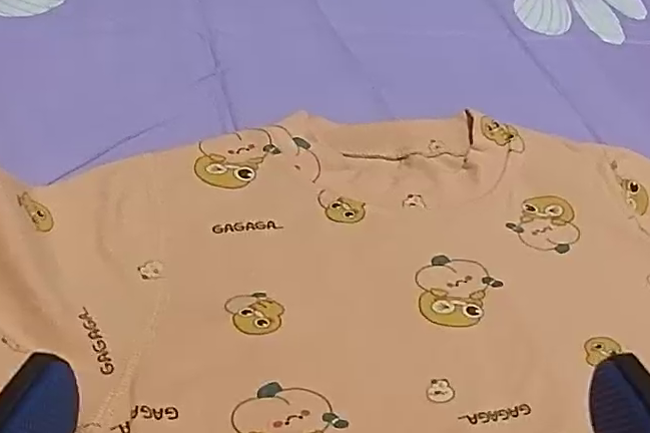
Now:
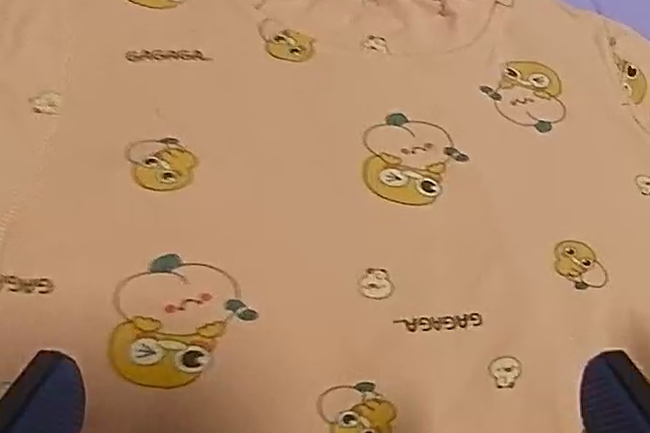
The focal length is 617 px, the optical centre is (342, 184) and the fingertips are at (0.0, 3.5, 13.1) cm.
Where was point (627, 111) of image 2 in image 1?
[633, 223]
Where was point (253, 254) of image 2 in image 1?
[339, 377]
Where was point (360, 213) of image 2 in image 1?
[419, 338]
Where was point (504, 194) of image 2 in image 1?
[535, 310]
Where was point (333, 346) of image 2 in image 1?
out of view
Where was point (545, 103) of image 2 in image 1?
[561, 229]
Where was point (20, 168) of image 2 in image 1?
[137, 323]
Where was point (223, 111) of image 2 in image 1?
[299, 268]
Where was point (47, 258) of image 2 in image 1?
[170, 391]
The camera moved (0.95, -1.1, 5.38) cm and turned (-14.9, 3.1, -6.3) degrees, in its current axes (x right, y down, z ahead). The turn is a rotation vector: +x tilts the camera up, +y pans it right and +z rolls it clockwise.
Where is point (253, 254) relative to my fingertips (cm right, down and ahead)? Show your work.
Match in image 1: (339, 377)
Lens distortion: too large to triangulate
Estimated depth ≈ 20.6 cm
Right of the camera = (x - centre x) × depth / focal length = (253 - 342) × 20.6 / 617 = -3.0 cm
Down from the camera = (y - centre y) × depth / focal length = (254 - 184) × 20.6 / 617 = 2.3 cm
From the fingertips = (right, down, depth) - fingertips = (-3.0, 2.3, 20.6) - (0.0, 3.5, 13.1) = (-3.0, -1.2, 7.5) cm
Between the fingers? no
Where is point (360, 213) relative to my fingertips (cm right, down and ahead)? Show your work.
Match in image 1: (419, 338)
Lens distortion: too large to triangulate
Estimated depth ≈ 22.6 cm
Right of the camera = (x - centre x) × depth / focal length = (360 - 342) × 22.6 / 617 = 0.7 cm
Down from the camera = (y - centre y) × depth / focal length = (213 - 184) × 22.6 / 617 = 1.1 cm
From the fingertips = (right, down, depth) - fingertips = (0.7, 1.1, 22.6) - (0.0, 3.5, 13.1) = (0.7, -2.4, 9.5) cm
Between the fingers? no
